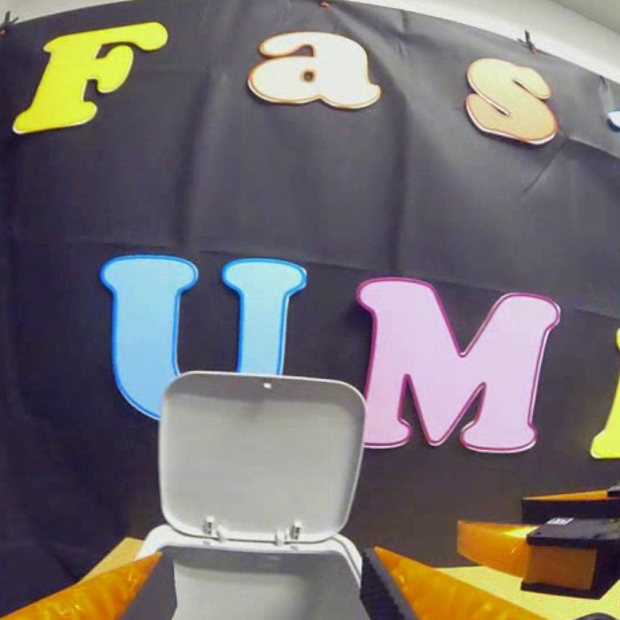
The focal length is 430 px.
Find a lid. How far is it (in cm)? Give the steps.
Position in the image: (260, 435)
Edge pixels: (160, 451), (359, 464)
Size in pixels = √((359 − 160)² + (464 − 451)²) = 199 px
Real size ≈ 19.4 cm
Distance = focal length × real size / size in pixels = 430 × 19.4 / 199 = 41.9 cm
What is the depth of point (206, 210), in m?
0.66
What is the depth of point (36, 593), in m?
0.78
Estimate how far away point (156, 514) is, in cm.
76.3
